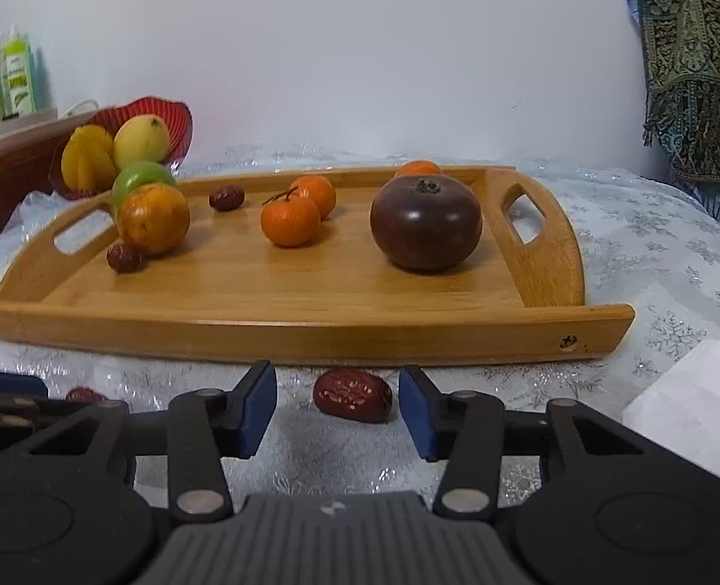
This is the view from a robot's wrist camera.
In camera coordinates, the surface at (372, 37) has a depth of 24.3 in.
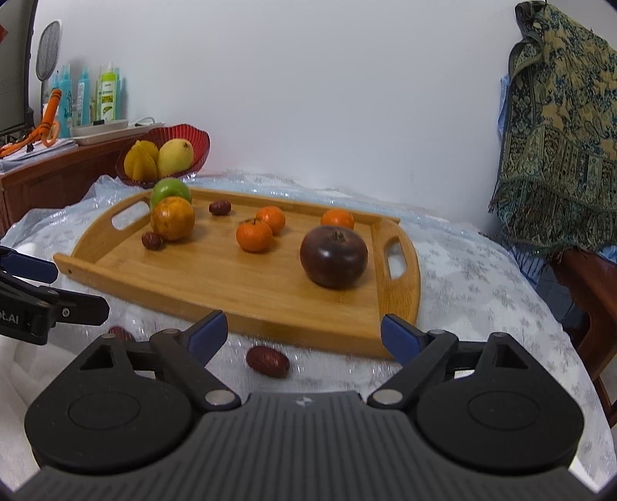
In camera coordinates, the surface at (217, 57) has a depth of 24.6 in.
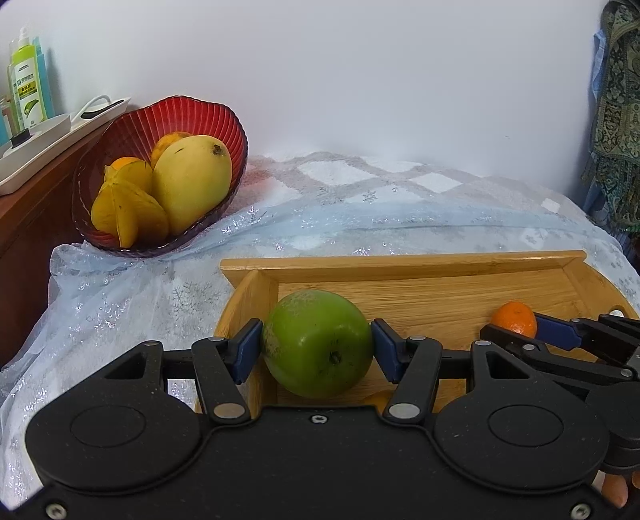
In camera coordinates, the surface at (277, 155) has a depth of 19.1 in.
